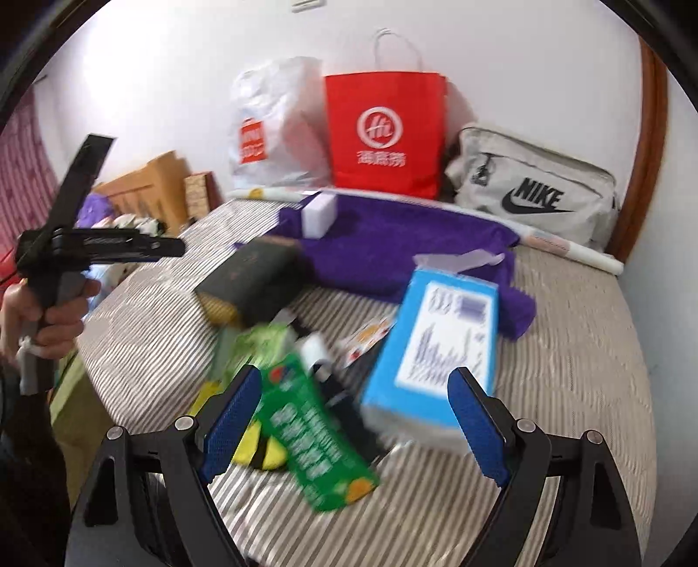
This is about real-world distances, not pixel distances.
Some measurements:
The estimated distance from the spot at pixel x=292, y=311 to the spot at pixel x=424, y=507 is 9.9 in.
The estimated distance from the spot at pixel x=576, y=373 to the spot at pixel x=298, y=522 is 12.4 in.
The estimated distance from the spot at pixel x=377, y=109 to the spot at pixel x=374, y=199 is 7.2 in.
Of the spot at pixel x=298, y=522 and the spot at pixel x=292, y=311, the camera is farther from the spot at pixel x=292, y=311.
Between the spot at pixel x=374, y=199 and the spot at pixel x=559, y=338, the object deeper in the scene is the spot at pixel x=374, y=199.
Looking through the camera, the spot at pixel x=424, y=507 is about 6.1 in away.
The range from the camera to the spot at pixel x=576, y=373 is 8.7 in.
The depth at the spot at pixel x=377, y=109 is 16.3 in.
